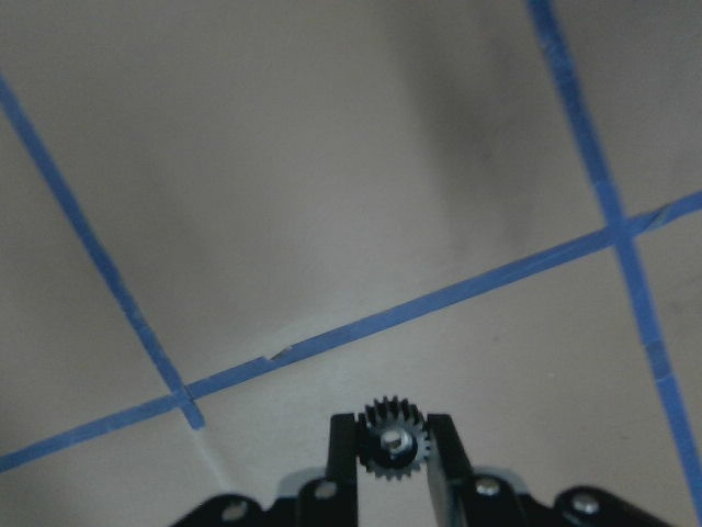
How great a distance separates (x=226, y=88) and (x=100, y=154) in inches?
2.84

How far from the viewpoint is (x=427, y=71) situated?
0.754ft

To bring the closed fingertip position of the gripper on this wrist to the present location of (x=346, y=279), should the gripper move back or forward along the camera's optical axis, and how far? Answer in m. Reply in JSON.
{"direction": "forward", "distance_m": 0.101}

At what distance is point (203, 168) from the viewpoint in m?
0.249

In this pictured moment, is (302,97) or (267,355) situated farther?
(267,355)

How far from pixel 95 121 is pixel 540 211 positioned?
218 millimetres

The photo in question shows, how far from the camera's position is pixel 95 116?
24.5cm

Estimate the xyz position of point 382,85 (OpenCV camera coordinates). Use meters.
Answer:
(0.013, -0.081, 0.233)

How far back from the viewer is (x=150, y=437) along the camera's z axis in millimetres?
297

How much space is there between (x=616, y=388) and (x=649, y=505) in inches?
3.16

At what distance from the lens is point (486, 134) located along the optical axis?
0.774ft

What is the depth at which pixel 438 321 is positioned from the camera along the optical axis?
264 millimetres

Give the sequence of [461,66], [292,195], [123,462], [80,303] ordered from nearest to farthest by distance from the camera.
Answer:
[461,66] → [292,195] → [80,303] → [123,462]

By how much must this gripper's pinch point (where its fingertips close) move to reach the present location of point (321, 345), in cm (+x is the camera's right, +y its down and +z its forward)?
(-2.9, -1.4, 11.2)

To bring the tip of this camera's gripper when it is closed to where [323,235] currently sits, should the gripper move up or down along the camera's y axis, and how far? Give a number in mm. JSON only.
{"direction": "up", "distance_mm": 72}

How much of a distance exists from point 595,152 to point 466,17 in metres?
0.085

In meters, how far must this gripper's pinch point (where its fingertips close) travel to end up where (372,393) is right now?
0.119

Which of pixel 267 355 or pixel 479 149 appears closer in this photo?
pixel 479 149

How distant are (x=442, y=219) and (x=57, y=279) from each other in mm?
205

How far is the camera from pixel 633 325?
258mm

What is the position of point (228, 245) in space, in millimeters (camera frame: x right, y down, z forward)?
(-63, -9, 260)

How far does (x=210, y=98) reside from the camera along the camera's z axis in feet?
0.785

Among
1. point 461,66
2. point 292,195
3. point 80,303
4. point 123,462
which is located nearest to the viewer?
point 461,66

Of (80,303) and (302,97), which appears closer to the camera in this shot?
(302,97)

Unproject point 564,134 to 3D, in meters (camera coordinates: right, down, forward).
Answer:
(0.097, -0.059, 0.234)

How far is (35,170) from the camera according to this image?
255mm

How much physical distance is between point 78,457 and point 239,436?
0.102 m
